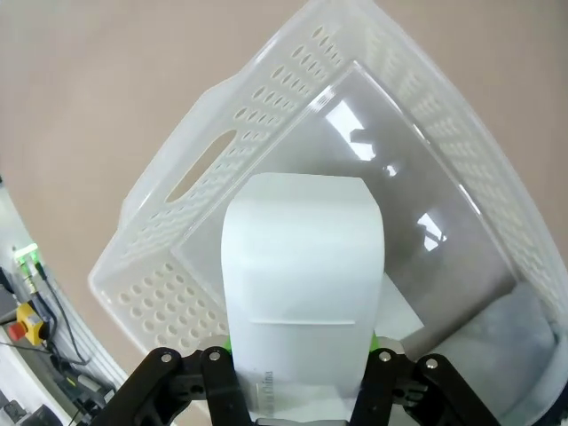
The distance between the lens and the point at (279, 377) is 9.1 centimetres.
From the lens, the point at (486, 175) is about 11.7 centimetres away.
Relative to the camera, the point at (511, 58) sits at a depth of 14.4 centimetres.
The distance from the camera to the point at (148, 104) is 21.8 centimetres.
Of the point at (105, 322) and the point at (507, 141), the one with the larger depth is the point at (105, 322).
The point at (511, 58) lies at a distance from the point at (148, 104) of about 25.4 centimetres.
